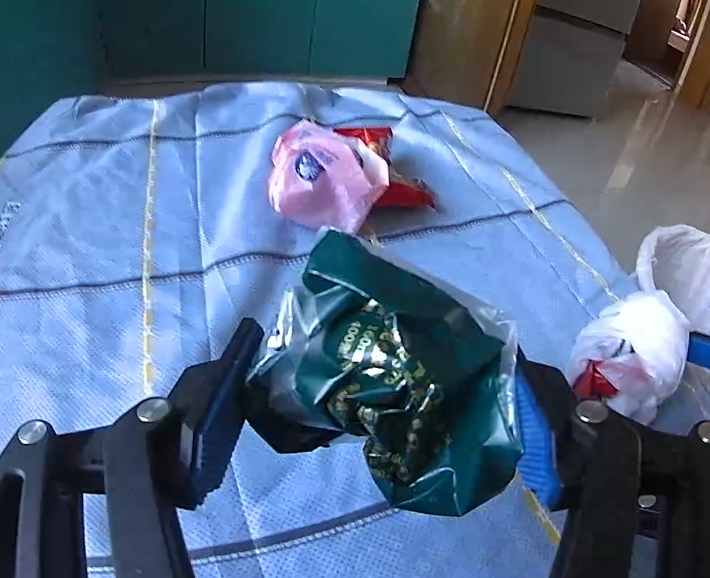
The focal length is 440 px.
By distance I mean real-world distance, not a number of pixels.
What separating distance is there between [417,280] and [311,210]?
17.9 cm

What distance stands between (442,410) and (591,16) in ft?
6.66

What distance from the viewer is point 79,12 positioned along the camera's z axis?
97.2cm

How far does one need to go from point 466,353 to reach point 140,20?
1705 millimetres

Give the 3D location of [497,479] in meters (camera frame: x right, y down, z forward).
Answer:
(0.033, 0.047, 0.095)

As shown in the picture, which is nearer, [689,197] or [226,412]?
[226,412]

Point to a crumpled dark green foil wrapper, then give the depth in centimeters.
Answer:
(396, 385), 9.4 centimeters

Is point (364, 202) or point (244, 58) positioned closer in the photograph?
point (364, 202)

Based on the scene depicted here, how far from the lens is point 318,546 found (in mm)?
162

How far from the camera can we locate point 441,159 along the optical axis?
0.38m

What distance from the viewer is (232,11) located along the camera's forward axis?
4.299ft

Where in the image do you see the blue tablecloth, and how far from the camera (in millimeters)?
(91, 258), 246 millimeters

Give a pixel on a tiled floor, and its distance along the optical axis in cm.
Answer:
(672, 144), 196.9 cm

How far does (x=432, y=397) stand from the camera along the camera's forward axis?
0.09 m

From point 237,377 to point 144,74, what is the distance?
1.74 m

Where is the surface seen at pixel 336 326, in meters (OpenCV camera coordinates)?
(-0.004, 0.009, 0.100)

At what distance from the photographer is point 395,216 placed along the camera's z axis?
31.7 cm

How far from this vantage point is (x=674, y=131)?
215.5cm

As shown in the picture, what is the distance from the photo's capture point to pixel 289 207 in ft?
0.87

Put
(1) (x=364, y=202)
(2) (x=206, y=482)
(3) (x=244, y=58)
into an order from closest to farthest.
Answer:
(2) (x=206, y=482) → (1) (x=364, y=202) → (3) (x=244, y=58)
